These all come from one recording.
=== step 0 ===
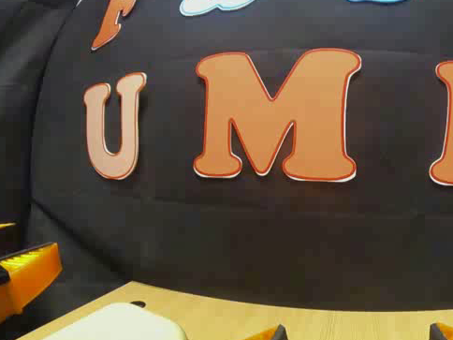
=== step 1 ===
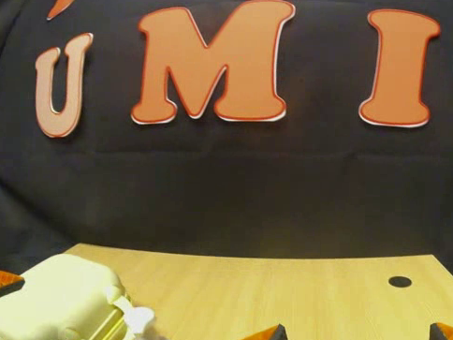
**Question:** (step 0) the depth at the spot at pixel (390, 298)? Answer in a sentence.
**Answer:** Looking through the camera, the spot at pixel (390, 298) is about 0.568 m away.

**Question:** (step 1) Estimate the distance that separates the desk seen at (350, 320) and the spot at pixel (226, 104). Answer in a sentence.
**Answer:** A string stretched from the desk seen at (350, 320) to the spot at pixel (226, 104) would measure 0.542 m.

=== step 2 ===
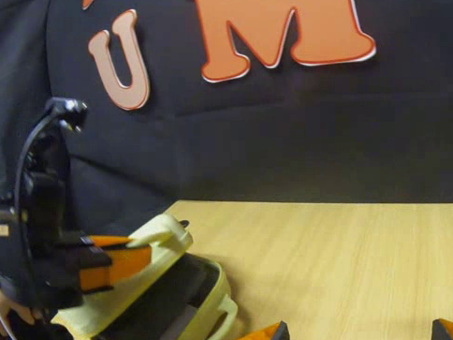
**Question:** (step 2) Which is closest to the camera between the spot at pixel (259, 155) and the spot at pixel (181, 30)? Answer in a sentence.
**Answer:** From the camera's viewpoint, the closer of the spot at pixel (259, 155) and the spot at pixel (181, 30) is the spot at pixel (181, 30).

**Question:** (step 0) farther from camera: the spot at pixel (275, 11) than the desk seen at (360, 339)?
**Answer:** Yes.

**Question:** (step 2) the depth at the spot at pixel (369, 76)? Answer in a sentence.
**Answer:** Measured from the camera, the spot at pixel (369, 76) is 0.460 m away.

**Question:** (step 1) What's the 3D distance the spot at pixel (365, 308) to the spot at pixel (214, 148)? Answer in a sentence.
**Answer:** The segment joining the spot at pixel (365, 308) and the spot at pixel (214, 148) has a length of 0.488 m.

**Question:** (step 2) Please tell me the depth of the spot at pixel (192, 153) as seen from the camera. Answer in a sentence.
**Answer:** The distance from the camera to the spot at pixel (192, 153) is 0.795 m.

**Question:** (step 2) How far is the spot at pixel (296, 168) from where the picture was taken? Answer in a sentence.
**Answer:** The camera's distance to the spot at pixel (296, 168) comes out to 0.663 m.

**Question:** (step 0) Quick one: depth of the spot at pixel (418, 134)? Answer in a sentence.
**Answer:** The spot at pixel (418, 134) has a depth from the camera of 0.502 m.

